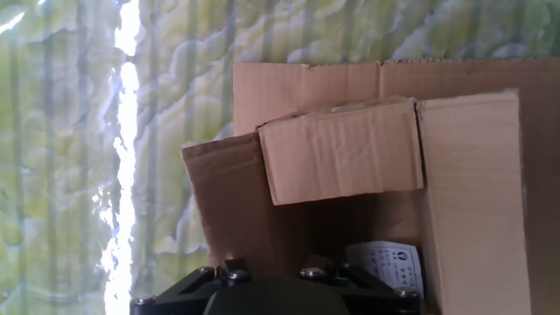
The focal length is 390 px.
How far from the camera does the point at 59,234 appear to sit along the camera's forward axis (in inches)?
18.64

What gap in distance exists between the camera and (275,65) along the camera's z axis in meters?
0.40

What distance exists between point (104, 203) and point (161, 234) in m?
0.07

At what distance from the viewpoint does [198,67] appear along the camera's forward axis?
423 millimetres

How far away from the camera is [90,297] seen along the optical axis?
0.48m

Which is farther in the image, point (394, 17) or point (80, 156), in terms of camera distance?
point (80, 156)

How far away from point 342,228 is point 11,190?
38.9 centimetres

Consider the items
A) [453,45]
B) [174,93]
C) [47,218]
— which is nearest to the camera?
[453,45]

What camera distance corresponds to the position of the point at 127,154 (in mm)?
448

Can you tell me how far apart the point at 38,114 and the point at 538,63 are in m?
0.53

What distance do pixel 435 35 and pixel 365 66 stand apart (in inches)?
2.90

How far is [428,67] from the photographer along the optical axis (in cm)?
39.3

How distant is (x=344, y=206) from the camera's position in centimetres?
42.4

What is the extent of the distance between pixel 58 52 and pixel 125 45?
0.08m

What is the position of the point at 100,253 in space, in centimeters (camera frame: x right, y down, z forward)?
(-21.7, 11.8, 47.3)

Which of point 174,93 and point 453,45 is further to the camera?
point 174,93

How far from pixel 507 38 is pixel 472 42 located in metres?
0.03

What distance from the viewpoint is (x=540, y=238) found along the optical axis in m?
0.41

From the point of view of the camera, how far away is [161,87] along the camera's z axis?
43.1cm

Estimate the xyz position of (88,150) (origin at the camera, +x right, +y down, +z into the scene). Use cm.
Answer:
(-22.0, -0.3, 45.2)

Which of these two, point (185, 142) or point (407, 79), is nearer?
point (407, 79)

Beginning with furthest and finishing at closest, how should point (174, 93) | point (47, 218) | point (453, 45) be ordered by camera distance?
point (47, 218), point (174, 93), point (453, 45)

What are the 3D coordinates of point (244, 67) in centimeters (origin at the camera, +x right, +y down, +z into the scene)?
(-3.9, -8.9, 40.8)
